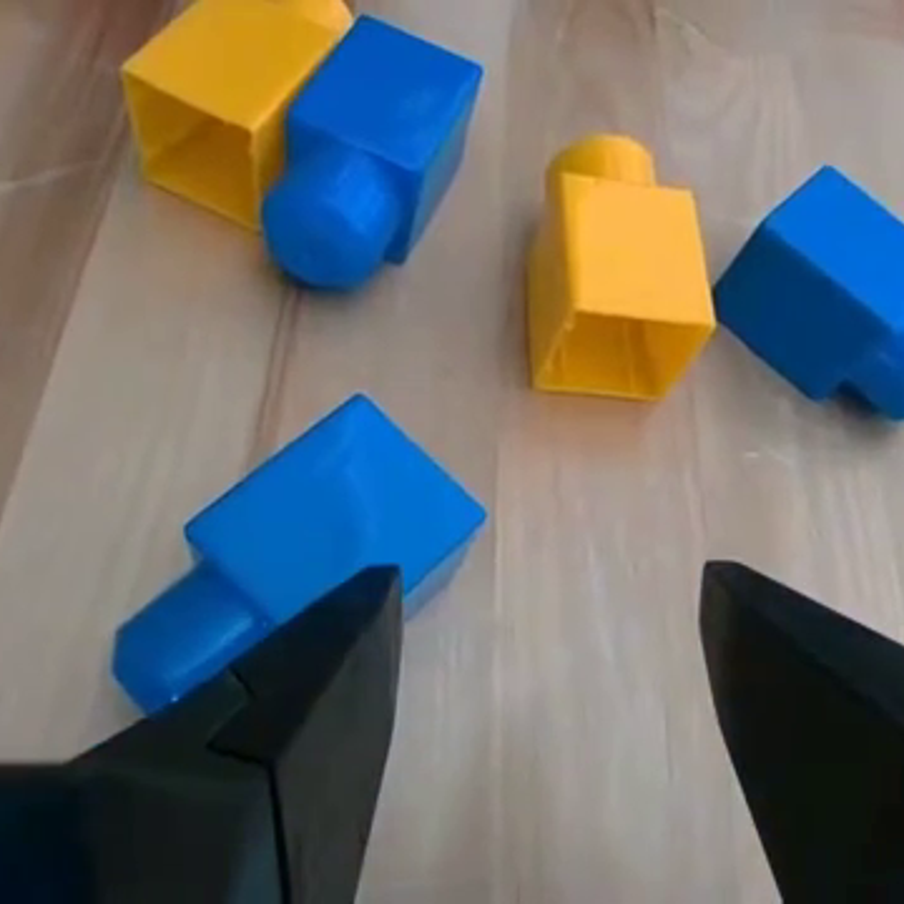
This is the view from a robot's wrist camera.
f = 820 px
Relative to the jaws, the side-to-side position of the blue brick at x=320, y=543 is 3 cm left.
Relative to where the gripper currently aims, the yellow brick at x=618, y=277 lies 2 cm right and 3 cm up.
